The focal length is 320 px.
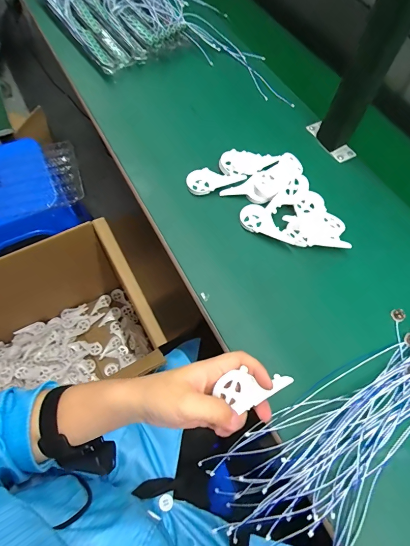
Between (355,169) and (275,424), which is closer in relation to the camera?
(275,424)

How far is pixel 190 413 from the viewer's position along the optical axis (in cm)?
29.0

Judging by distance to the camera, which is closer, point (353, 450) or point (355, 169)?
point (353, 450)

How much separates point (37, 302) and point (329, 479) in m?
0.961

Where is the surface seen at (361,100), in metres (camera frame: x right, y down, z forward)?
(0.250, -0.274, 0.510)

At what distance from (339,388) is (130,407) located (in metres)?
0.252

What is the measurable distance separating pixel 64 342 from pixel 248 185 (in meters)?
0.896

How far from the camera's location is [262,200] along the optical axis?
52.1 cm

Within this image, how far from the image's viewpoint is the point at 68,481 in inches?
15.89

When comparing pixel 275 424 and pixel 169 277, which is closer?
pixel 275 424

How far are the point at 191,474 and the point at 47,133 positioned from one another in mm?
1125

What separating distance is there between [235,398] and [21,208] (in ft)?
2.494

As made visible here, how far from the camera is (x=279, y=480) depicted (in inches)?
14.50

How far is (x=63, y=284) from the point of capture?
102.5 cm

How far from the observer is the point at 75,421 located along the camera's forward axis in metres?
0.340

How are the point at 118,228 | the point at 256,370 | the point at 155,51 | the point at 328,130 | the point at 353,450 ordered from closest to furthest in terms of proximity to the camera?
the point at 256,370 → the point at 353,450 → the point at 328,130 → the point at 155,51 → the point at 118,228

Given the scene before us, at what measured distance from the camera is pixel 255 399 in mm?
344

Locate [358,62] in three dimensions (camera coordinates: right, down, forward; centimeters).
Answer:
(22.7, -31.2, 47.5)

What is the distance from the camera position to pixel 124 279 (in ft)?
3.500

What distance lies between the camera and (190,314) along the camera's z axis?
2.384ft

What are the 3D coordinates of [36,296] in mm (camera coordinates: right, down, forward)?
(-524, 72, 997)

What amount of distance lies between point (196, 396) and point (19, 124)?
1.149 m

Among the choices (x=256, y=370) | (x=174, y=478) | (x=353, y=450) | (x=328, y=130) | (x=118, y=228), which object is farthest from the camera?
(x=118, y=228)
